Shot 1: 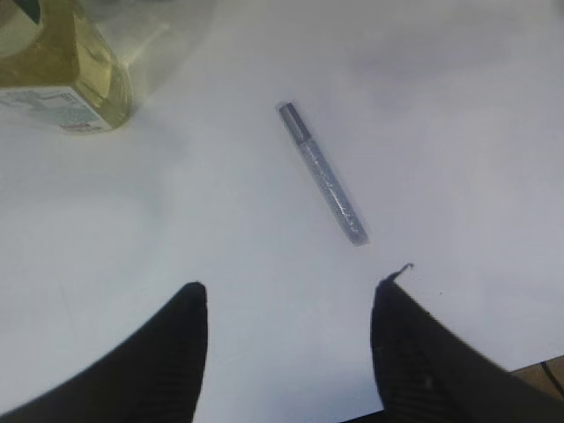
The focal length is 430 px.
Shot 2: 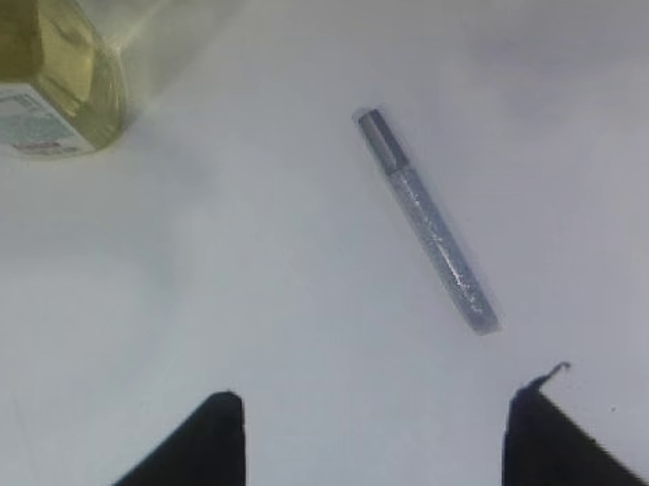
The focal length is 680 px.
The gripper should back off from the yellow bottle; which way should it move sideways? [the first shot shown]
Right
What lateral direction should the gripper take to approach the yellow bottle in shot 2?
Left
